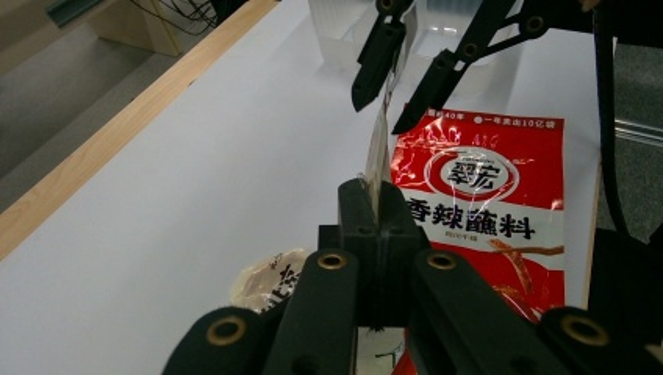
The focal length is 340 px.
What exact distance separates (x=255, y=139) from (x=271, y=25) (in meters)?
0.246

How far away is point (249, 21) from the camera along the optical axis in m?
0.589

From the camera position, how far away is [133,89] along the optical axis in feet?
4.872

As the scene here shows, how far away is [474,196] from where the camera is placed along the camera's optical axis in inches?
12.45

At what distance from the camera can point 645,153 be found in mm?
1010

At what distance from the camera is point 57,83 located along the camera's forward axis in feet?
5.153

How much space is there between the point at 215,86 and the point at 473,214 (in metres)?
0.367

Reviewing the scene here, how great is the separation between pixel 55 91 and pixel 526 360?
2.022 metres

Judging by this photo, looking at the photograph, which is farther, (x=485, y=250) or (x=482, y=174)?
(x=482, y=174)

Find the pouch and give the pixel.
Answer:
(379, 147)

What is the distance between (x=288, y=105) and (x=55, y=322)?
32.0cm

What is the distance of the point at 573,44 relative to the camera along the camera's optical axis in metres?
0.434

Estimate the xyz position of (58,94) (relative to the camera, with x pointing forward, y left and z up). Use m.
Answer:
(1.522, 1.237, 0.421)

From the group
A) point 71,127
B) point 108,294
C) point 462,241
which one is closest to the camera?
point 462,241

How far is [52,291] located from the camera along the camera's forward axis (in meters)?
0.315

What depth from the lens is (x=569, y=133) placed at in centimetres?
35.4

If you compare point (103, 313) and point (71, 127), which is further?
point (71, 127)

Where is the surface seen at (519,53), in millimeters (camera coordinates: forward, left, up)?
(435, -242, 173)
